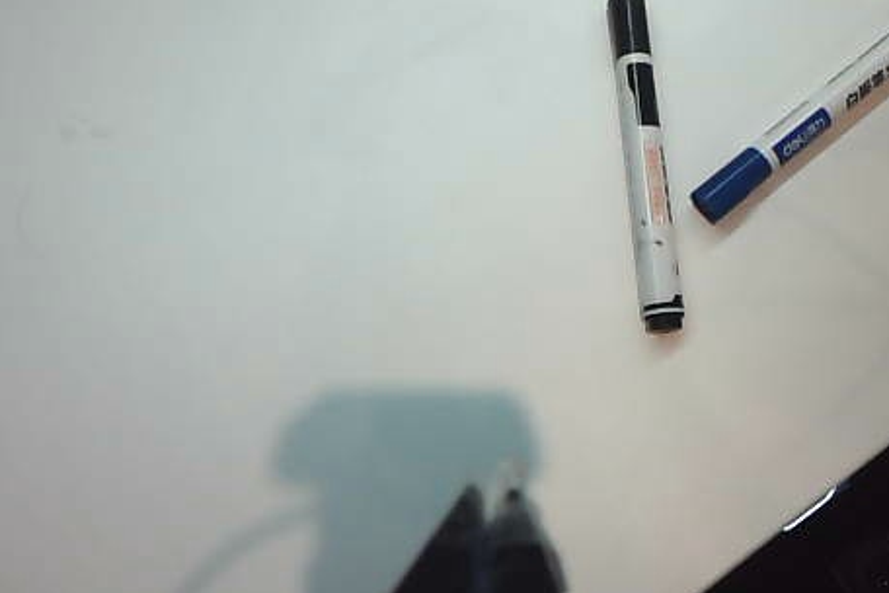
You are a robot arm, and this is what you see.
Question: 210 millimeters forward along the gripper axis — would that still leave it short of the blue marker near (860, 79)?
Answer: yes

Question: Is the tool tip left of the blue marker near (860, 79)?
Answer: yes

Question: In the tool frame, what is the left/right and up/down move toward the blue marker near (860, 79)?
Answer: right 123 millimeters, down 64 millimeters

